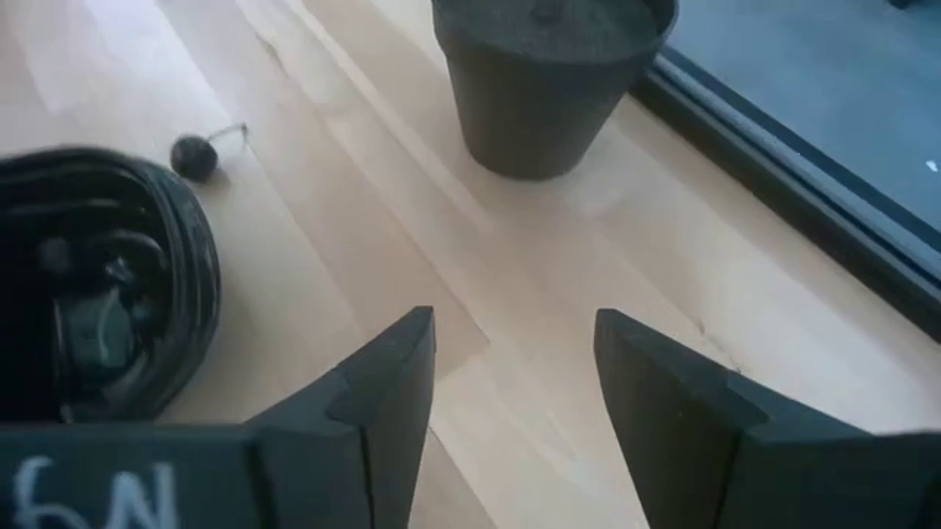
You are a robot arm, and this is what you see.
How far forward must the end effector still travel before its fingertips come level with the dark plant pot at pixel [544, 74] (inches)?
Approximately 5.2 inches.
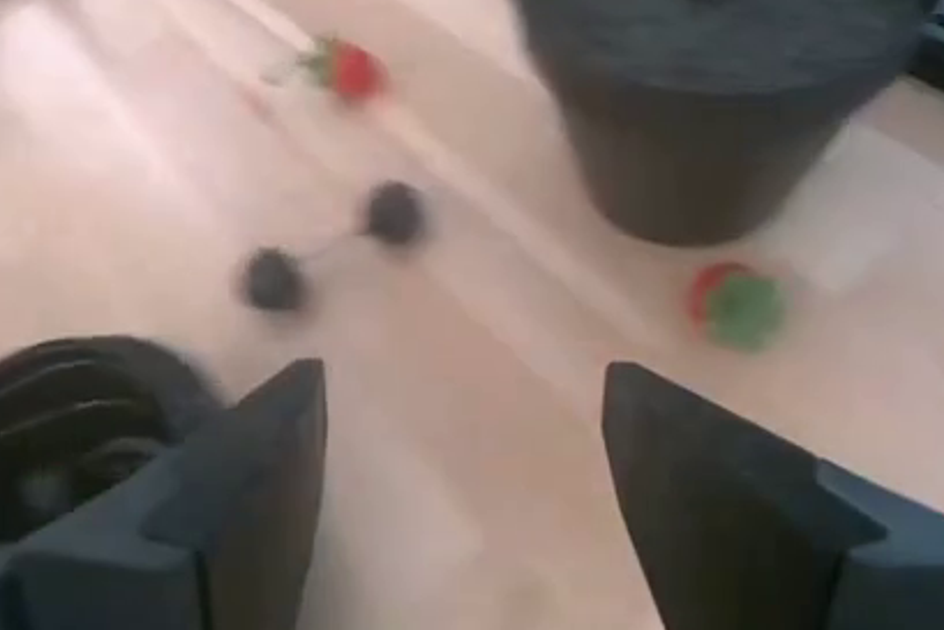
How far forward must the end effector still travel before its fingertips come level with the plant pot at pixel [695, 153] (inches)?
Approximately 4.9 inches.
